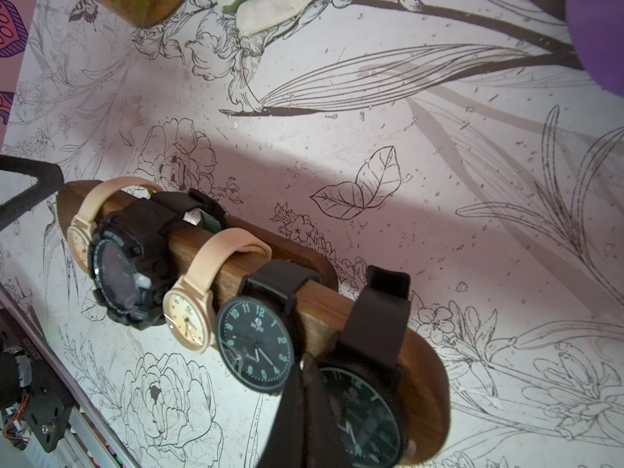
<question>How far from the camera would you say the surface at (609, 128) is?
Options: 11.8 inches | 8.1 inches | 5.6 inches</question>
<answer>5.6 inches</answer>
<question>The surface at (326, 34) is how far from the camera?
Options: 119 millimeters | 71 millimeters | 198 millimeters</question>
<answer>198 millimeters</answer>
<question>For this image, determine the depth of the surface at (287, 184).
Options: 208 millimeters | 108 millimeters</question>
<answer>208 millimeters</answer>
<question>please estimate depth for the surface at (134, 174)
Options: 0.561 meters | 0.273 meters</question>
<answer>0.273 meters</answer>
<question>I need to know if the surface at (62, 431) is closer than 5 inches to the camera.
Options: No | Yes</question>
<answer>No</answer>
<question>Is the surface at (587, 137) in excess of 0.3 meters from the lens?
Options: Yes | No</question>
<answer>No</answer>
